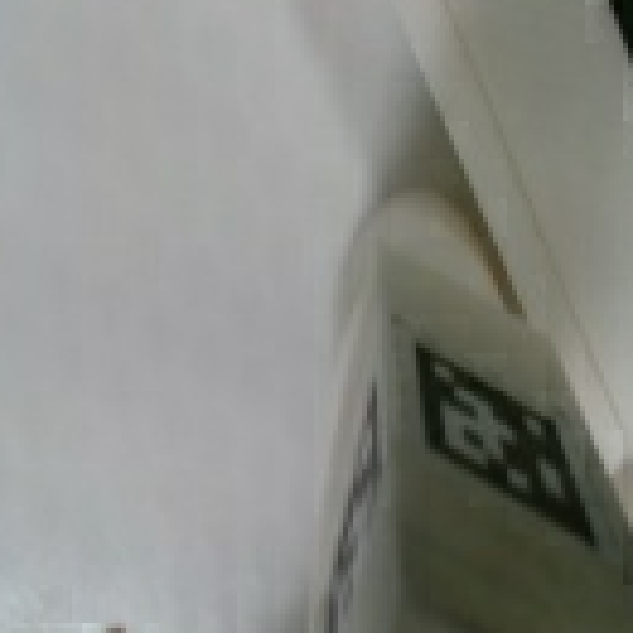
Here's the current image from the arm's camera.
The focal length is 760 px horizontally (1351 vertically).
distance camera the point at (181, 45)
Report lengths in inches. Roughly is fine. 6 in
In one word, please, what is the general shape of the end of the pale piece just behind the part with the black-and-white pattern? Rounded
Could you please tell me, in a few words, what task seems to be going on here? Possibly handling or positioning a part
How far does the point at (99, 616) lie from the point of view of this shot? Report lengths in inches. Roughly is fine. 6 in
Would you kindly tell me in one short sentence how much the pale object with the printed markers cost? I can't tell its price from the photo.
distance from camera to the spot seen at (504, 451)? Report lengths in inches. Roughly is fine. 3 in
